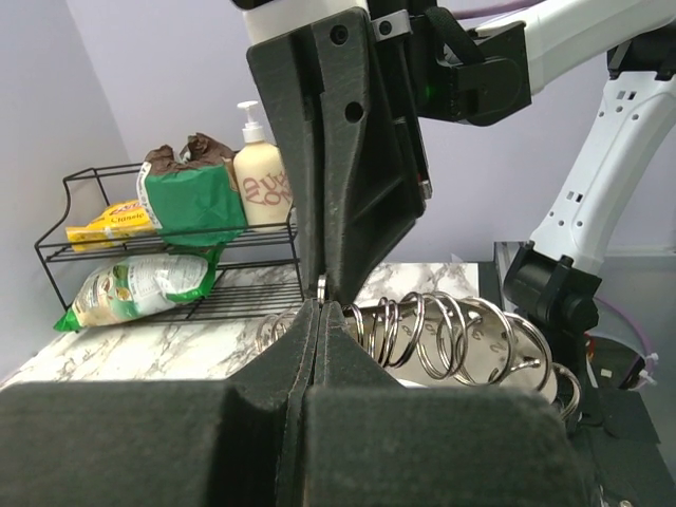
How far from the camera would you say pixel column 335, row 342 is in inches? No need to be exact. 4 inches
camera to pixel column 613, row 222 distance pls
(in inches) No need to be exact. 16 inches
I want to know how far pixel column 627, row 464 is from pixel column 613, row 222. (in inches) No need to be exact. 9 inches
